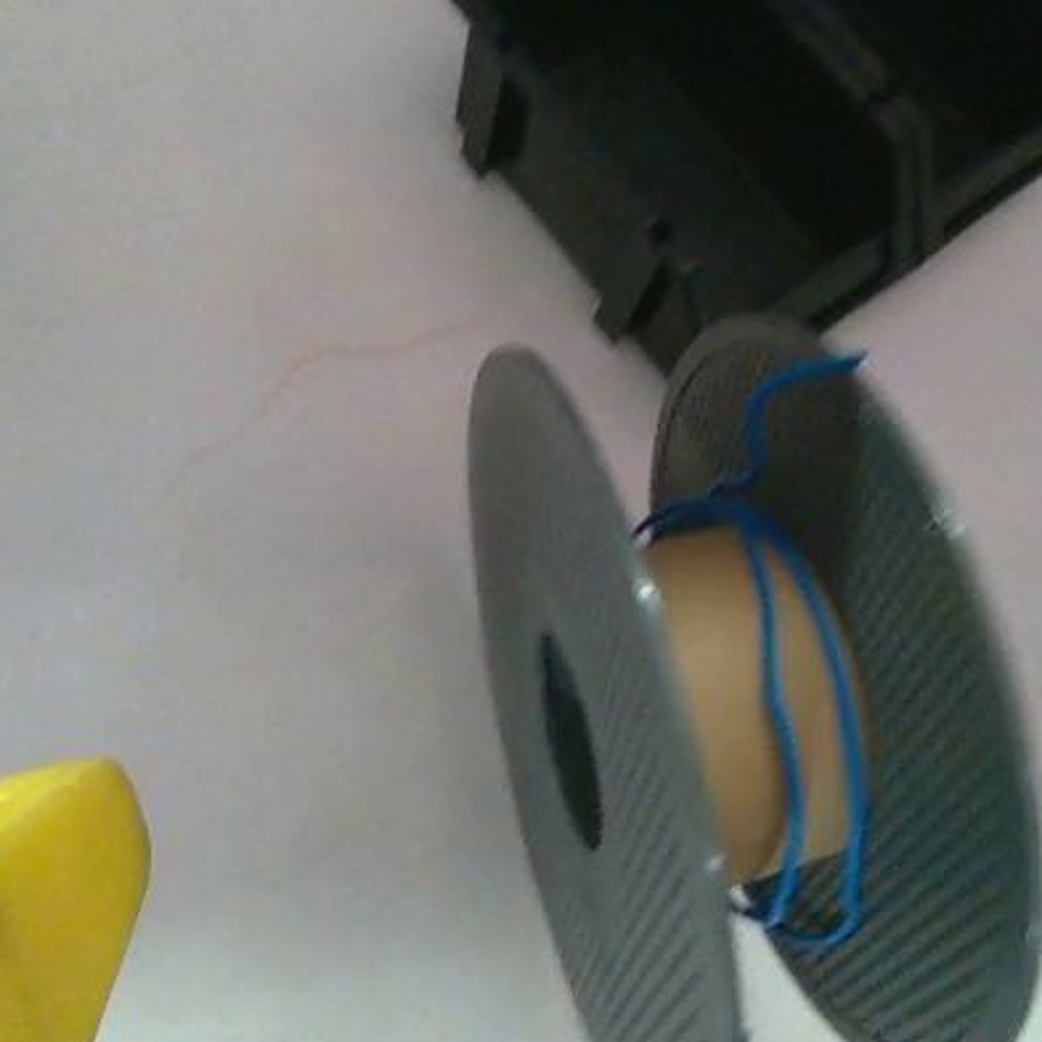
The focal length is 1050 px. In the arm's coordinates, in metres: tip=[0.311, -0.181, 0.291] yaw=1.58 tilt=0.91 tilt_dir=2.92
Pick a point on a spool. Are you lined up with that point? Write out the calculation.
Spool: pixel (627, 674)
Spot straight below the gripper: (421, 875)
Offset right in the image ≈ 0.021 m
Offset up in the image ≈ 0.032 m
Image right, in the arm's axes = (cos(yaw), sin(yaw)) = (cos(1.58), sin(1.58)) = (-0.009, 1.000)
Image up, in the arm's axes = (-sin(yaw), cos(yaw)) = (-1.000, -0.009)
Move = offset right × image right + offset up × image up = 0.021 × (-0.009, 1.000) + 0.032 × (-1.000, -0.009) = (-0.032, 0.021) m
Goal = tip + move = (0.311, -0.181) + (-0.032, 0.021) = (0.279, -0.160) m
Length of the move = √((-0.032)² + 0.021²) = 0.038 m
Lined up (within 0.02 m)? 0.038 ≥ 0.02, so no
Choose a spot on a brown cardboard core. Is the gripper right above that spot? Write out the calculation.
Brown cardboard core: pixel (703, 571)
Spot straight below the gripper: (421, 875)
Offset right in the image ≈ 0.053 m
Offset up in the image ≈ 0.068 m
Image right, in the arm's axes = (cos(yaw), sin(yaw)) = (cos(1.58), sin(1.58)) = (-0.009, 1.000)
Image up, in the arm's axes = (-sin(yaw), cos(yaw)) = (-1.000, -0.009)
Move = offset right × image right + offset up × image up = 0.053 × (-0.009, 1.000) + 0.068 × (-1.000, -0.009) = (-0.068, 0.052) m
Goal = tip + move = (0.311, -0.181) + (-0.068, 0.052) = (0.243, -0.129) m
Length of the move = √((-0.068)² + 0.052²) = 0.086 m
Lined up (within 0.02 m)? 0.086 ≥ 0.02, so no
